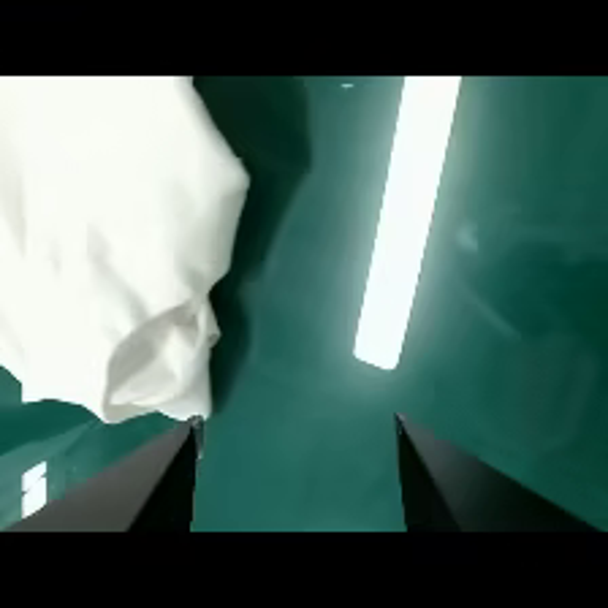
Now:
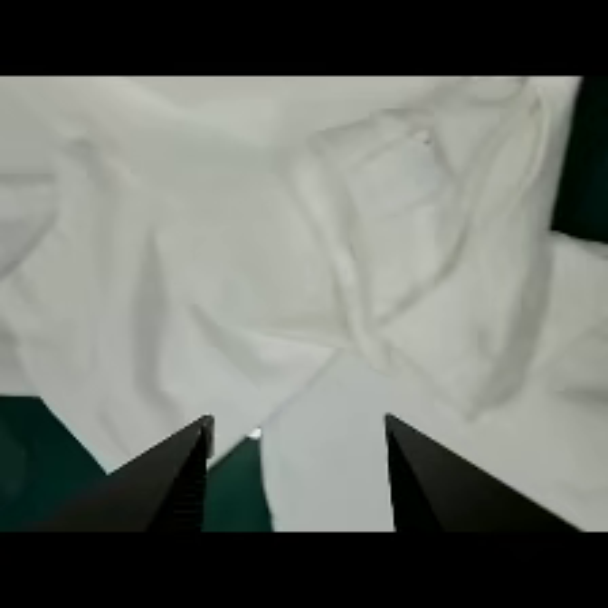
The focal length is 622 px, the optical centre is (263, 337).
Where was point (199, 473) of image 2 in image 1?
on the gripper
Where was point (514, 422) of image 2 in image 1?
out of view
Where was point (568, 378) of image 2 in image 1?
out of view
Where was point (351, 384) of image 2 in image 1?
out of view
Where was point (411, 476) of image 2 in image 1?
on the gripper
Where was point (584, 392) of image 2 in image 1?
out of view
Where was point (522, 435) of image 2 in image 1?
out of view
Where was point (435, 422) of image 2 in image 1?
out of view
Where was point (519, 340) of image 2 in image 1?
out of view
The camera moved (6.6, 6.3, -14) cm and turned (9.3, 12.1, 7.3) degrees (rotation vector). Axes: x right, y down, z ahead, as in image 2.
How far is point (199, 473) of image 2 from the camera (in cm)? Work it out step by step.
Same point in image 1: it moves with the camera, so can't triangulate
Depth ≈ 15.3 cm
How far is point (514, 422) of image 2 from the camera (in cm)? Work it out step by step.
Same point in image 1: out of view, so can't triangulate
Depth ≈ 29.9 cm
